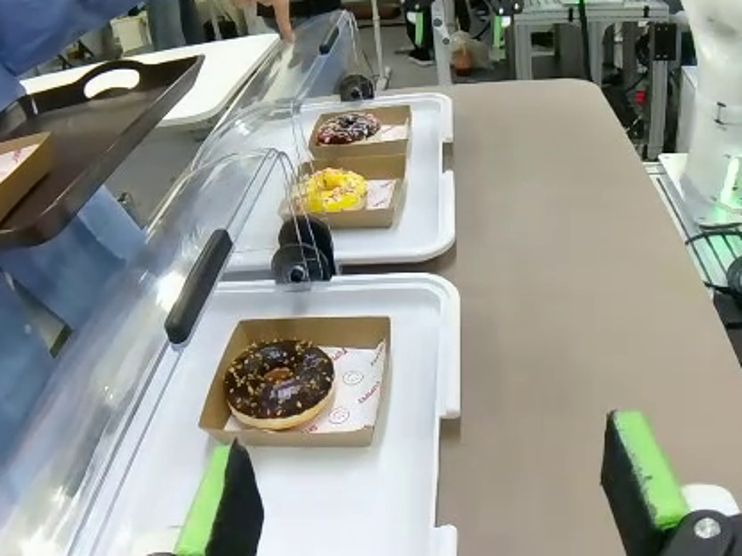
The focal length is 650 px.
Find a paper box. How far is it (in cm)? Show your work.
Position in the image: (345, 423)
Endpoints: (213, 382), (387, 382)
Apparent span = 387 − 213 = 174 px
Actual span ≈ 14.6 cm
Depth = focal length × actual span / apparent span = 650 × 14.6 / 174 = 54.5 cm
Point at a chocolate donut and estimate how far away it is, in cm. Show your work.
Position in the image: (277, 385)
Endpoints: (225, 384), (332, 384)
Apparent span = 332 − 225 = 107 px
Actual span ≈ 8.8 cm
Depth = focal length × actual span / apparent span = 650 × 8.8 / 107 = 53.5 cm
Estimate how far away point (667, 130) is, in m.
2.57
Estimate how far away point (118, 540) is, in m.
0.43
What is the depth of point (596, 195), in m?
0.76
